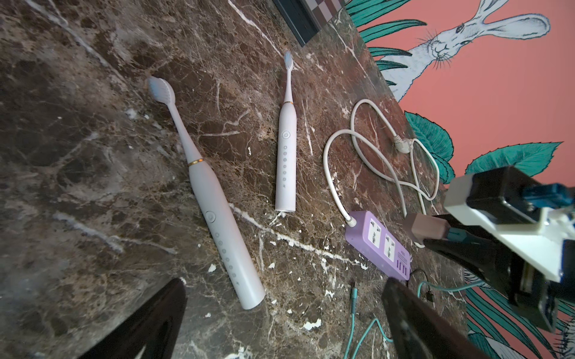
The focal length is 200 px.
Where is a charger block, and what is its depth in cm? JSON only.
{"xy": [370, 237], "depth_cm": 30.8}
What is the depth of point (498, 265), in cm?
18.0
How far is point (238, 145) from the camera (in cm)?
23.0
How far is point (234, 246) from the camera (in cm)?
18.4
